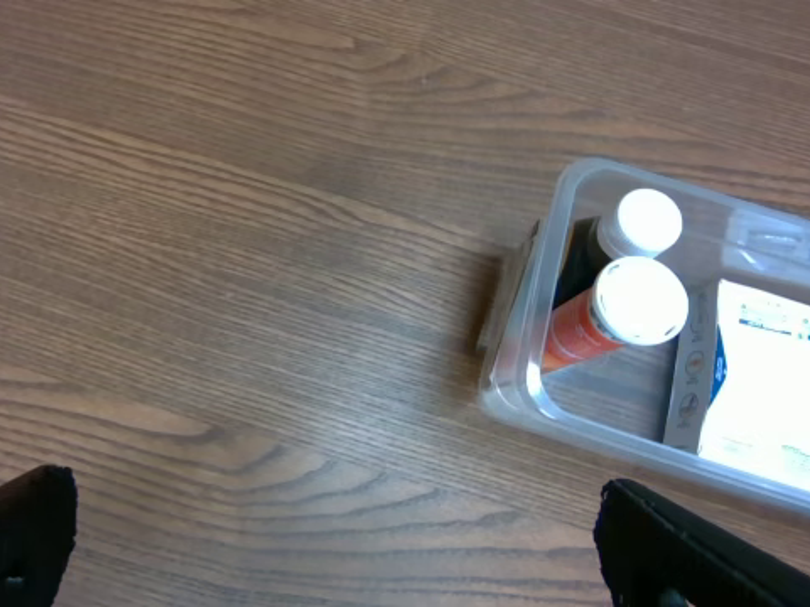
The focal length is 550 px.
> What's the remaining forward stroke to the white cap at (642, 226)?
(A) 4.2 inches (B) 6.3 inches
B
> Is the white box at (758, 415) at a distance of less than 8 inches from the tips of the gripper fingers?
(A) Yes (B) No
B
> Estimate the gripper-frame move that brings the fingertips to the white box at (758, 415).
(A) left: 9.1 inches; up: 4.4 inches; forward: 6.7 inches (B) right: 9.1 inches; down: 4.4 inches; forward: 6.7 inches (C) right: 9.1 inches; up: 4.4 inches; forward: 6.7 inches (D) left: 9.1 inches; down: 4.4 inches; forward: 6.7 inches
B
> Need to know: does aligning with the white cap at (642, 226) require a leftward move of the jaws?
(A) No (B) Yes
A
